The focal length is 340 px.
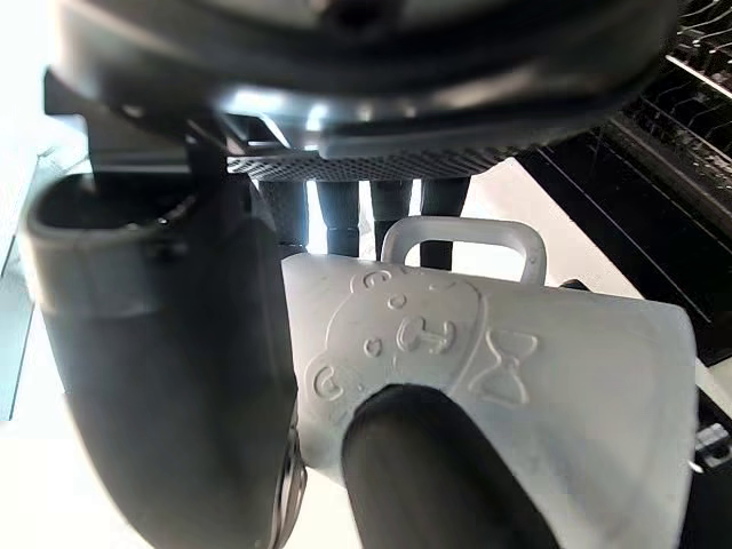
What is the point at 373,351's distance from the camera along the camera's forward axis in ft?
0.24

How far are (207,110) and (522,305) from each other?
6.4 cm

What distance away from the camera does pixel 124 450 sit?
44mm

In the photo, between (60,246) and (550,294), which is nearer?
(60,246)

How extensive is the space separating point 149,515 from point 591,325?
77mm

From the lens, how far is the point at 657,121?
322 mm

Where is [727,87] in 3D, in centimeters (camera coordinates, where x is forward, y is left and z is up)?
(31.0, -33.9, 18.5)

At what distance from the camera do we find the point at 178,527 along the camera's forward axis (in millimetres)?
49

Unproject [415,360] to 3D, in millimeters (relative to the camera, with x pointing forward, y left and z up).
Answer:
(70, -9, -16)

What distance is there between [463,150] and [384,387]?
4.8 centimetres

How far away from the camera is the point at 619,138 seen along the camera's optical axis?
0.32m

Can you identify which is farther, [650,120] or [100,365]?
[650,120]

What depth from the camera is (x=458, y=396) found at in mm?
62

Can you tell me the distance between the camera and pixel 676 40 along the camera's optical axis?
1.163 ft

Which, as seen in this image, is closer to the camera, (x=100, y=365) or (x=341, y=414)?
(x=100, y=365)

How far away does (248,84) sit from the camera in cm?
4.3
